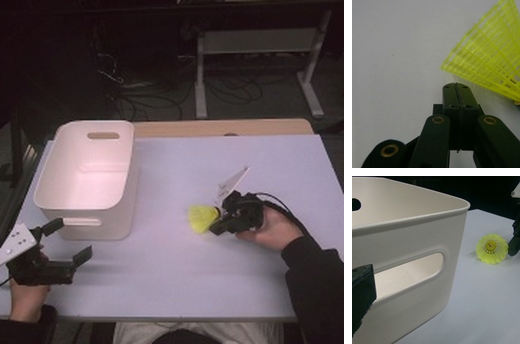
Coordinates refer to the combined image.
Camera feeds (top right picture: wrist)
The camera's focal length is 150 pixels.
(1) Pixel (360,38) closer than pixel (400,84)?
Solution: No.
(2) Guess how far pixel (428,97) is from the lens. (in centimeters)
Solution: ~13 centimeters.
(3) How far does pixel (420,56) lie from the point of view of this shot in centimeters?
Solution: ~14 centimeters.
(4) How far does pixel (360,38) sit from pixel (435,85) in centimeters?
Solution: ~10 centimeters.
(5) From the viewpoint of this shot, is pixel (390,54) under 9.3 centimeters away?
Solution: No.
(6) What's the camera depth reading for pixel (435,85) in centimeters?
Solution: ~13 centimeters.
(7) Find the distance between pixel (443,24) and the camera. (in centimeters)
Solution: ~15 centimeters.
